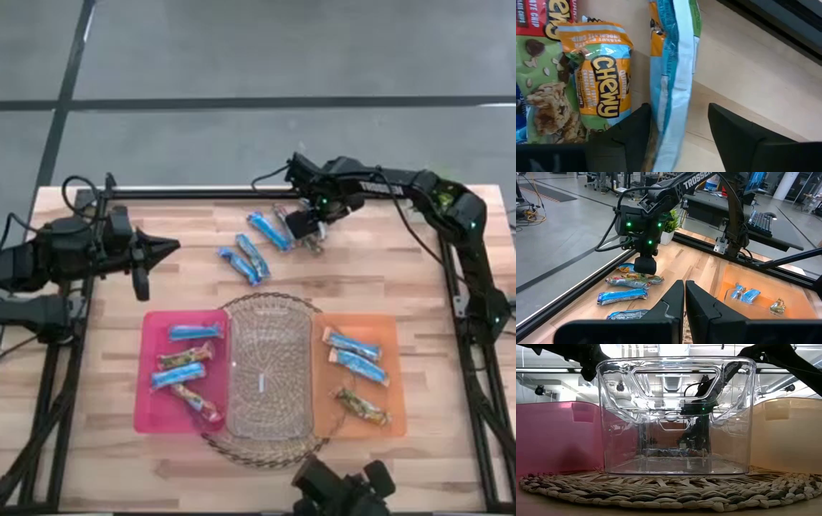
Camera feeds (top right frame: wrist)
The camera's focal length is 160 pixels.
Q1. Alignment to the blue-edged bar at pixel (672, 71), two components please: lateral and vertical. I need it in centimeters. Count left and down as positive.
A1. [+0.8, -3.4]

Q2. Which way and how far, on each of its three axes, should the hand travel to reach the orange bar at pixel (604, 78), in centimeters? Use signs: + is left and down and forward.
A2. [+4.5, -2.9, -1.5]

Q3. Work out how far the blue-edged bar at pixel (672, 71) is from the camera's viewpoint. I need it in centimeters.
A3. 7.8

